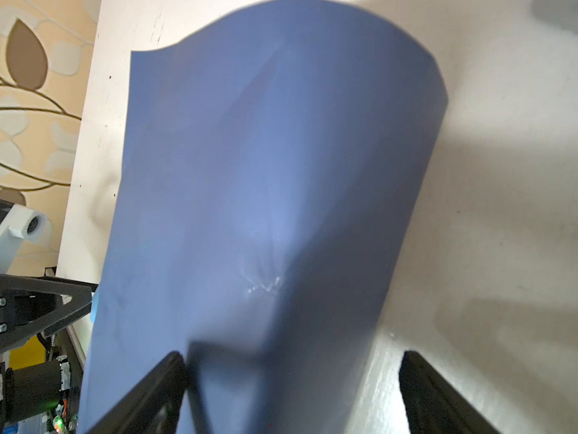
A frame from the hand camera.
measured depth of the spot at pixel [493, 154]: 4 in
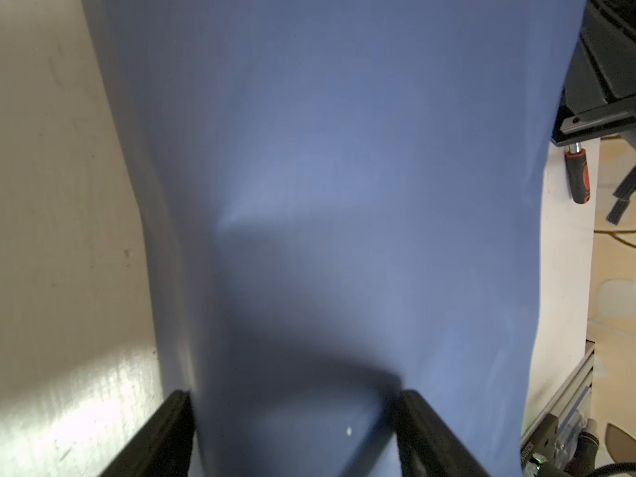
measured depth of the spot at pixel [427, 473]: 3 in
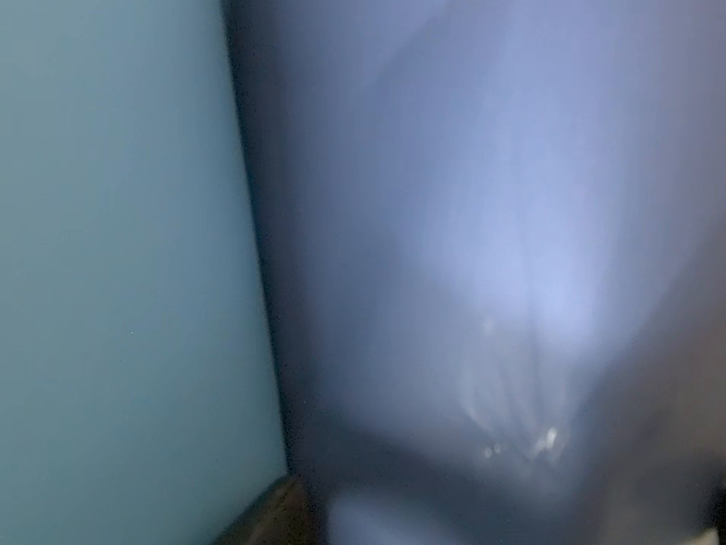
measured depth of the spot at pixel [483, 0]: 2 in
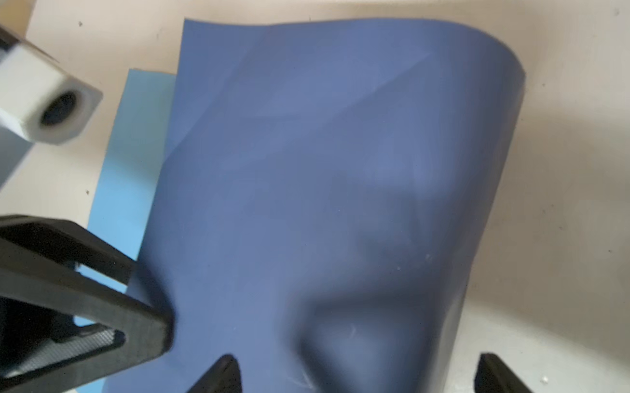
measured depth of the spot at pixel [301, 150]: 5 in
